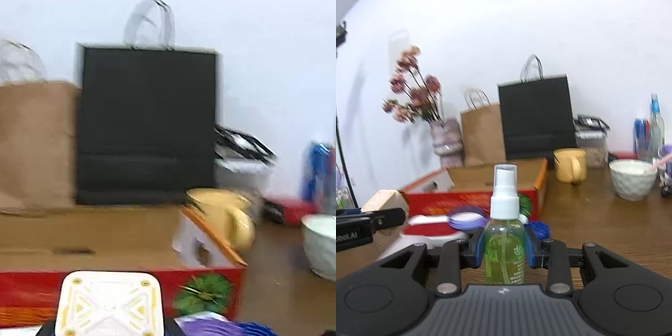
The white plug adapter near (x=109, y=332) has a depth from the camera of 12.0cm.
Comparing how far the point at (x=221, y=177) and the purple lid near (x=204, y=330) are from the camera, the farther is the point at (x=221, y=177).
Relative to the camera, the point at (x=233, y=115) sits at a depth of 82.5cm.
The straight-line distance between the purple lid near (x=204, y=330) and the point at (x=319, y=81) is 71.4cm.
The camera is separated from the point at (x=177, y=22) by 77.5cm.
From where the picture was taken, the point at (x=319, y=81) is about 84.1cm away.
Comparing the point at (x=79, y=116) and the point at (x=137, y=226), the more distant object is the point at (x=79, y=116).
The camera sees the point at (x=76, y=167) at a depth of 67.9cm.
